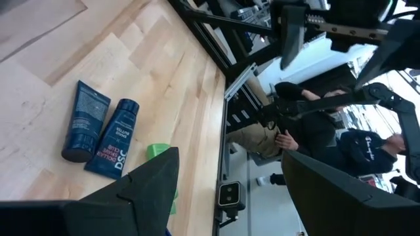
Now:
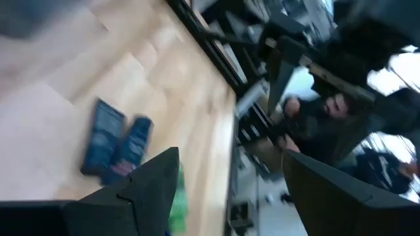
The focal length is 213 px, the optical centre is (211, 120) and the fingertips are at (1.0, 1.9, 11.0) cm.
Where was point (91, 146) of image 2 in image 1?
[73, 130]
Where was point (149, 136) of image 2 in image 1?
[136, 120]
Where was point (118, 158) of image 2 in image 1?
[103, 143]
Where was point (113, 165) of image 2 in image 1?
[98, 150]
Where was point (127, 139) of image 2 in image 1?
[113, 123]
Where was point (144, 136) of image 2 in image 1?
[131, 121]
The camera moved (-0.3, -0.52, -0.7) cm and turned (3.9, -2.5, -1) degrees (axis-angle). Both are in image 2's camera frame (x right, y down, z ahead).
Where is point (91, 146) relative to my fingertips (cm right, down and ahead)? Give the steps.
Match in image 1: (73, 130)
Lens distortion: small
Corrected for the turn = (73, 130) rotated by (-3.9, 2.5, 1) degrees = (85, 142)
Shift in x = 85 - 91 = -6 px, too small to triangulate
Depth by eye ≈ 22.7 cm
Right of the camera = (x - centre x) * depth / focal length = (91 - 211) * 22.7 / 213 = -12.8 cm
Down from the camera = (y - centre y) * depth / focal length = (146 - 120) * 22.7 / 213 = 2.8 cm
From the fingertips = (right, down, depth) - fingertips = (-12.8, 2.8, 22.7) - (1.0, 1.9, 11.0) = (-13.8, 0.9, 11.7) cm
Between the fingers? no
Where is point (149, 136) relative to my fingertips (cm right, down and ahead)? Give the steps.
Match in image 1: (136, 120)
Lens distortion: small
Corrected for the turn = (136, 120) rotated by (-3.9, 2.5, 1) degrees = (146, 133)
Shift in x = 146 - 149 = -3 px, too small to triangulate
Depth by eye ≈ 30.1 cm
Right of the camera = (x - centre x) * depth / focal length = (149 - 211) * 30.1 / 213 = -8.8 cm
Down from the camera = (y - centre y) * depth / focal length = (136 - 120) * 30.1 / 213 = 2.3 cm
From the fingertips = (right, down, depth) - fingertips = (-8.8, 2.3, 30.1) - (1.0, 1.9, 11.0) = (-9.8, 0.4, 19.1) cm
Between the fingers? no
